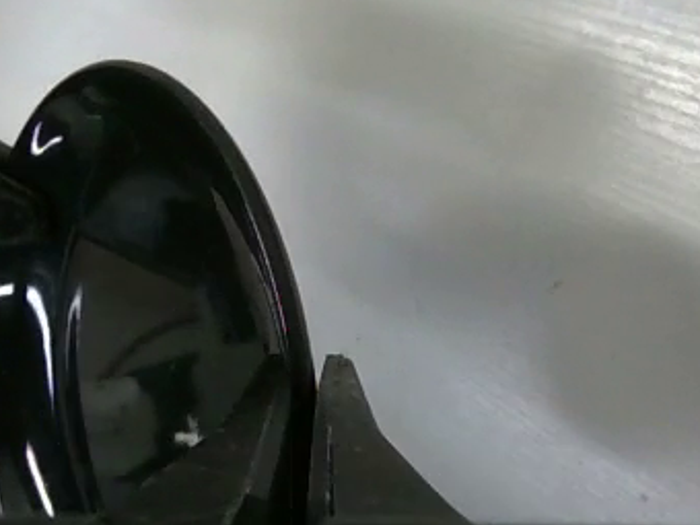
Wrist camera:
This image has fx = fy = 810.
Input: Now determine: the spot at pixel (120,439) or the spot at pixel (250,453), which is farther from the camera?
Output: The spot at pixel (120,439)
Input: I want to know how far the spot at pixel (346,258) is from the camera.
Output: 341 millimetres
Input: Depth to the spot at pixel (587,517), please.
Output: 266 millimetres
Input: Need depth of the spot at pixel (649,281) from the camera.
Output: 253 millimetres
